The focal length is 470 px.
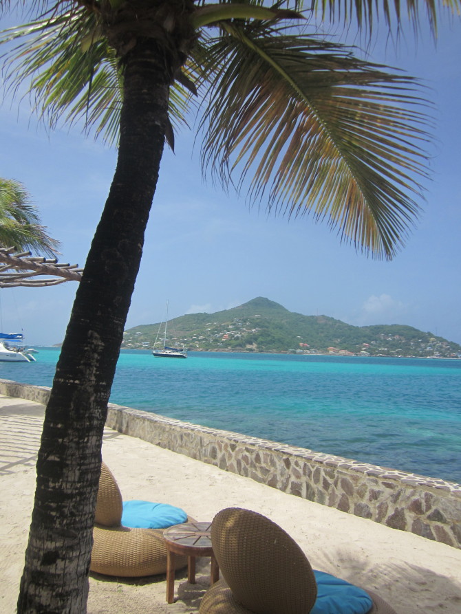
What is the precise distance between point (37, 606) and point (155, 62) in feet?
7.48

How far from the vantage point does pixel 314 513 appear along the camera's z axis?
5441 mm

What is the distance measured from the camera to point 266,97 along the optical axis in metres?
2.94

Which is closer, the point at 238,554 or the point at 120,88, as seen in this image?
the point at 238,554

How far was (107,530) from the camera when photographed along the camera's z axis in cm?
372

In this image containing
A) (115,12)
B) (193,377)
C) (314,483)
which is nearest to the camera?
(115,12)

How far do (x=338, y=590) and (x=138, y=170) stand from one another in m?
2.57

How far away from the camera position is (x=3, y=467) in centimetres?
706

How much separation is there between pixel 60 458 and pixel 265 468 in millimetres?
5218

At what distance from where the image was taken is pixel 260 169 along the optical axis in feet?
10.7

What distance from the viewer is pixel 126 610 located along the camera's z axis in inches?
124

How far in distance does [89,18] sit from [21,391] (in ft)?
50.8

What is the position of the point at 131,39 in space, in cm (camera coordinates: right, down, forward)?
(-46, -125, 217)

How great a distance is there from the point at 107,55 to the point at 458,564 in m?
4.97

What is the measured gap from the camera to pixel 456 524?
4.56 metres

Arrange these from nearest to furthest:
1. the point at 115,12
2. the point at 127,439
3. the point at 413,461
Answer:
the point at 115,12 < the point at 127,439 < the point at 413,461

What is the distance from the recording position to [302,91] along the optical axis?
109 inches

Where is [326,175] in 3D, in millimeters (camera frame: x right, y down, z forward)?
(673, -922, 3271)

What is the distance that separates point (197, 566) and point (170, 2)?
4.08m

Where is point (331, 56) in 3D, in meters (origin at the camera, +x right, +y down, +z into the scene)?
(0.58, -1.44, 2.67)

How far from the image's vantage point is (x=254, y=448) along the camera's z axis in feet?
22.1

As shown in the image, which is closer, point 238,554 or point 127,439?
point 238,554
